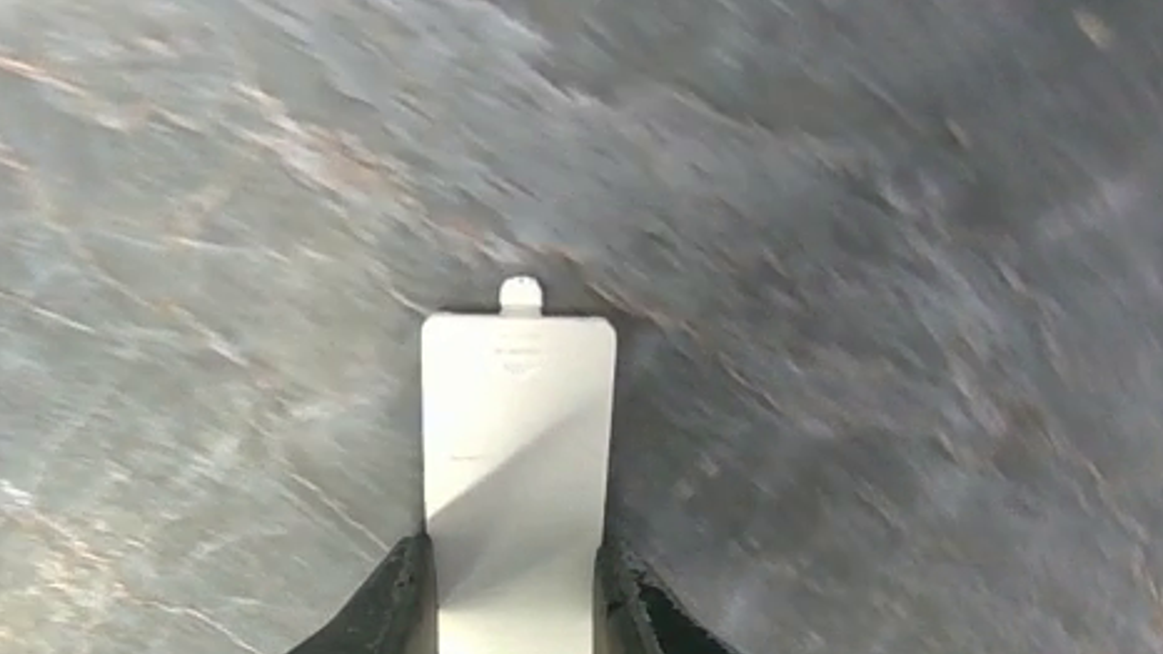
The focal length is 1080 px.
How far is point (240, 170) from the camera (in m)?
0.13
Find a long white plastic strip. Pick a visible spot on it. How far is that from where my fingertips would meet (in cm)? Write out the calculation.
Where the fingertips would meet: pixel (517, 557), depth ≈ 15.0 cm
Long white plastic strip: pixel (515, 363), depth ≈ 13.7 cm
Ahead = object depth − fingertip depth = 13.7 − 15.0 = -1.3 cm
Right of the fingertips ≈ 0.0 cm
Down from the fingertips ≈ -2.6 cm
Straight-line distance = √(ahead² + right² + down²) = √((-1.3)² + 0.0² + (-2.6)²) = 2.9 cm
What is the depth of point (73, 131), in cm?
12.4
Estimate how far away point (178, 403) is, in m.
0.14
